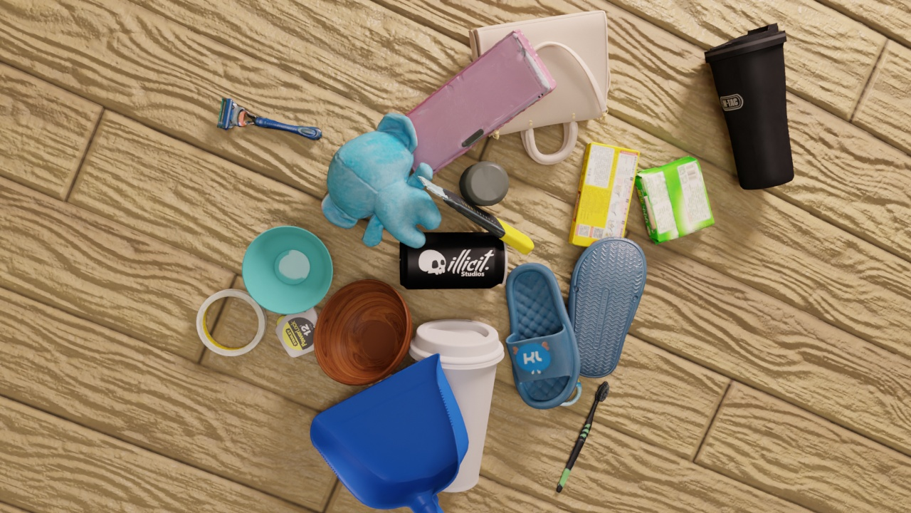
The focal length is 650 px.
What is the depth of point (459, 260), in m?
0.877
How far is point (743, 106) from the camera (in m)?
0.882
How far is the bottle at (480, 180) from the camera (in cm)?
89.7
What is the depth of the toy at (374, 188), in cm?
88.8
